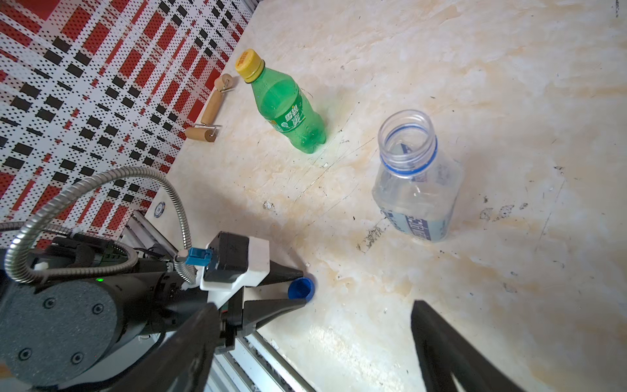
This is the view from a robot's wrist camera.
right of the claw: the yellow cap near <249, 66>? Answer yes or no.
No
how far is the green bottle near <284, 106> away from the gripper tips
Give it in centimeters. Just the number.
24.7
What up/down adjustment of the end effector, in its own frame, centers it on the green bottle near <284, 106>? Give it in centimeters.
up: 5.4
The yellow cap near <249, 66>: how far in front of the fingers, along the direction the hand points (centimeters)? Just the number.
21.5
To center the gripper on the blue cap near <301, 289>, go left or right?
left
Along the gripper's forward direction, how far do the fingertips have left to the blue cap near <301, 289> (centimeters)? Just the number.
14.2
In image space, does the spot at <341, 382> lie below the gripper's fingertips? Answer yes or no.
Yes
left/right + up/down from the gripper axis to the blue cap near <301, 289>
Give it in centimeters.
left: 2.0 / down: 14.5
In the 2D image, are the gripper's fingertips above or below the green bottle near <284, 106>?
Below
